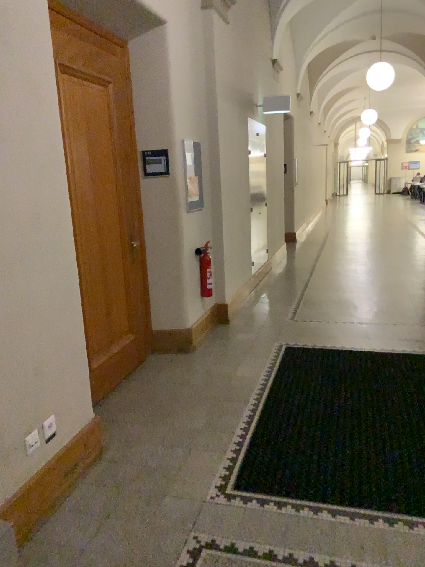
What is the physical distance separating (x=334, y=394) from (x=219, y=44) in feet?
11.6

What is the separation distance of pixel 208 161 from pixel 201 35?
1144 millimetres

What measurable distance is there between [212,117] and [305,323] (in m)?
2.23

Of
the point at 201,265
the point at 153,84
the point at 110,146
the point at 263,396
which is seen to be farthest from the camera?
the point at 201,265

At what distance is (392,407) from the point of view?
296 centimetres

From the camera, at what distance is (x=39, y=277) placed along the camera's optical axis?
213 centimetres

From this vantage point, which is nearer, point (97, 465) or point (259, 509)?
point (259, 509)

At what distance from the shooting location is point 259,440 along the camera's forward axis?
2.68 metres

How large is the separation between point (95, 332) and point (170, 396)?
0.69m

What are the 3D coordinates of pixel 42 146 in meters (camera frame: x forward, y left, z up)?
(2.13, 0.77, 0.60)

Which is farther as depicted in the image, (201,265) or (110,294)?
(201,265)

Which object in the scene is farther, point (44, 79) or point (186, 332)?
point (186, 332)

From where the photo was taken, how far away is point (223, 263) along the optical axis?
495cm

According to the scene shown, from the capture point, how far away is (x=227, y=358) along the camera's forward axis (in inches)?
155

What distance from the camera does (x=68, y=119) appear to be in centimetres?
285

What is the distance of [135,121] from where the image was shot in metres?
3.65

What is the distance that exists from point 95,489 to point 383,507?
4.48 feet

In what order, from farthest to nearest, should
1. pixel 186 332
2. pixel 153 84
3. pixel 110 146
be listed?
pixel 186 332 → pixel 153 84 → pixel 110 146

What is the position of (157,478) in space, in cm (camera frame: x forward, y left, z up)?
(239, 28, -103)

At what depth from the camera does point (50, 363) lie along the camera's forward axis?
2225 mm

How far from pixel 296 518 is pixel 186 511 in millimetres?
495

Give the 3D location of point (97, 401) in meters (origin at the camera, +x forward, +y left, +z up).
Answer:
(3.21, 0.78, -0.84)

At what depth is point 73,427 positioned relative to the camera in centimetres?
243
